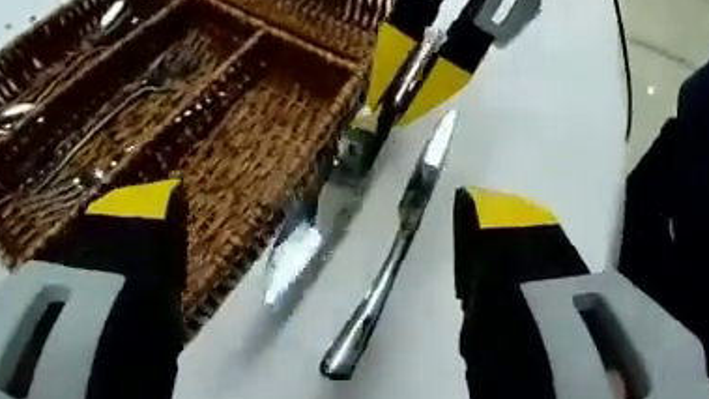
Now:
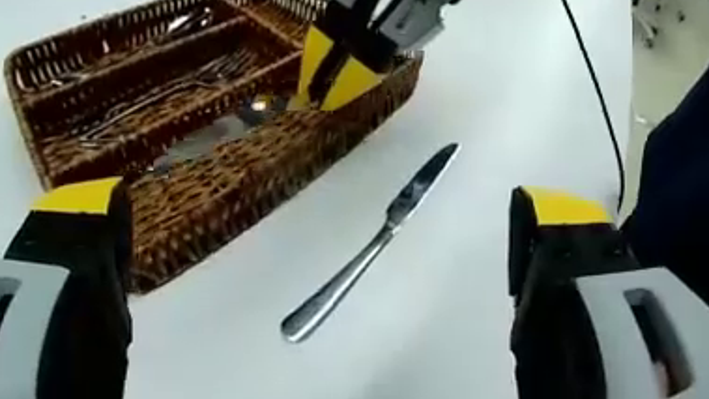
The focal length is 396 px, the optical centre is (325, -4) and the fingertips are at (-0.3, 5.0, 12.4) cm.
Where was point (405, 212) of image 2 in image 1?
[420, 207]
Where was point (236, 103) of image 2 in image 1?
[202, 112]
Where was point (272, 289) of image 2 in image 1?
[296, 331]
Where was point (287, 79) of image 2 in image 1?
[256, 65]
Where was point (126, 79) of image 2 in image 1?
[73, 101]
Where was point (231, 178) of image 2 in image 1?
[220, 209]
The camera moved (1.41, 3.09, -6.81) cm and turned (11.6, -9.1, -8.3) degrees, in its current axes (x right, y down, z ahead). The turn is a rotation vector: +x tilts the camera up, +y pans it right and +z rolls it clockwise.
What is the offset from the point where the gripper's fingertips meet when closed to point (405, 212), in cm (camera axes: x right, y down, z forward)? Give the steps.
Match in image 1: (420, 207)
Lens distortion: large, but it has little effect on this depth
Without the rotation = (420, 207) rotated by (-11.6, 9.1, 8.3) degrees = (465, 359)
Shift in y = 359 − 212 = 147 px
Pixels from centre = 359 − (-4) = 363 px
Depth = (focal length × move down − pixels from centre × move ahead) ÷ shift = (396 × 3.09 − 363 × (-6.81)) ÷ 147 = (1223.64 − (-2472.03)) ÷ 147 = 3695.67 ÷ 147 = 25.1 cm
Right of the camera ≈ 5.8 cm
Down from the camera ≈ 15.6 cm
Offset = (right, down, depth) − fingertips = (5.8, 15.6, 25.1) − (-0.3, 5.0, 12.4) = (6.1, 10.6, 12.7) cm
Between the fingers? no
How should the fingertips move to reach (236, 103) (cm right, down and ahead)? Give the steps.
Match in image 1: (202, 112)
Lens distortion: small
Without the rotation = (202, 112) rotated by (-11.6, 9.1, 8.3) degrees = (240, 183)
Shift in y = 183 − 103 = 80 px
Pixels from centre = 183 − (-4) = 187 px
Depth = (focal length × move down − pixels from centre × move ahead) ÷ shift = (396 × 3.09 − 187 × (-6.81)) ÷ 80 = (1223.64 − (-1273.47)) ÷ 80 = 2497.11 ÷ 80 = 31.2 cm
Right of the camera ≈ -7.3 cm
Down from the camera ≈ 8.8 cm
Offset = (right, down, depth) − fingertips = (-7.3, 8.8, 31.2) − (-0.3, 5.0, 12.4) = (-7.0, 3.8, 18.8) cm
Between the fingers? no
